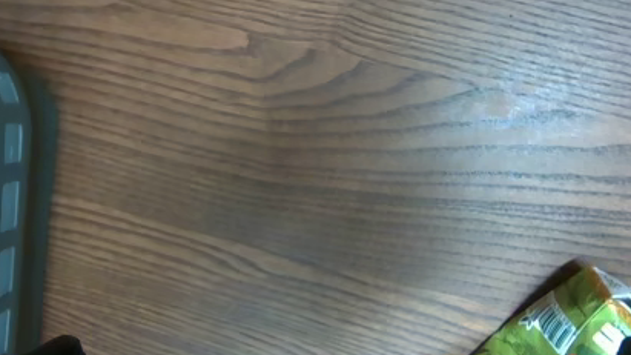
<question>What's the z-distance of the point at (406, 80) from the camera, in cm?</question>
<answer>Estimated at 28.3 cm.</answer>
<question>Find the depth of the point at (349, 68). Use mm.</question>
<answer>Depth: 288 mm.</answer>
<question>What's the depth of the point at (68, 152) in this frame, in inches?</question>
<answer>I'd estimate 12.6 in.</answer>
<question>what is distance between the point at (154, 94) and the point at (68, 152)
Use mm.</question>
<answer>Around 68 mm.</answer>
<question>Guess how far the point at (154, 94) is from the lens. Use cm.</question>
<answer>I'd say 30.7 cm.</answer>
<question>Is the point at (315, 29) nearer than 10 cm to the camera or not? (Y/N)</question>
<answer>N</answer>
